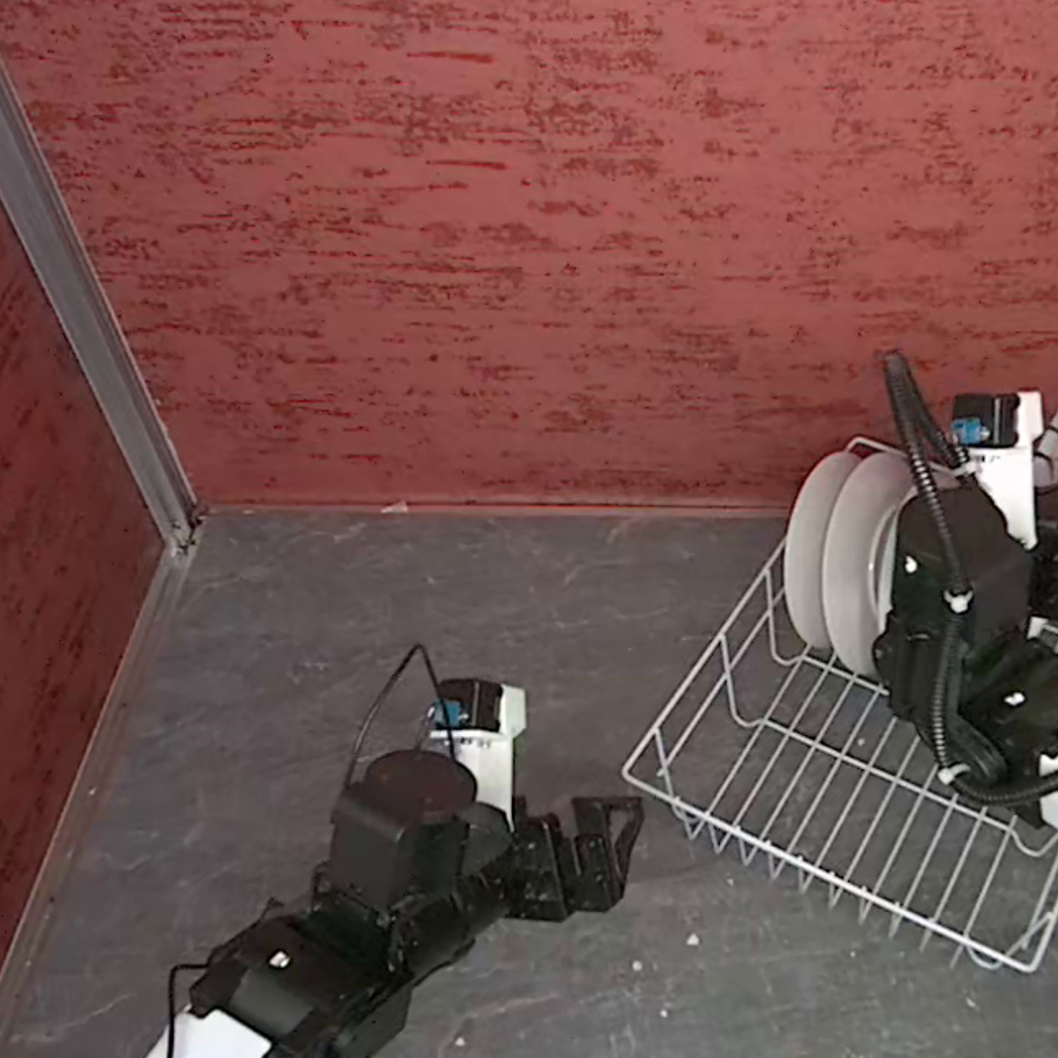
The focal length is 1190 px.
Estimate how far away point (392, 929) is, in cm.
58.6
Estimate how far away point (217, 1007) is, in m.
0.55
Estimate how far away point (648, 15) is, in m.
0.88
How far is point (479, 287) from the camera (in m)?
1.06
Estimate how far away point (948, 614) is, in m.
0.59
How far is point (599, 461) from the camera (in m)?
1.24
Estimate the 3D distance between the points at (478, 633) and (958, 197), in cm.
58.9
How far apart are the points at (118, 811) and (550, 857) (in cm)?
54.2
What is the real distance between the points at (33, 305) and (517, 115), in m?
0.46
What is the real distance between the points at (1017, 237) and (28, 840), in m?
1.00
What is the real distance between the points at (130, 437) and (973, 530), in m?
0.93
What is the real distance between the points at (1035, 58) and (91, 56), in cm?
73.0
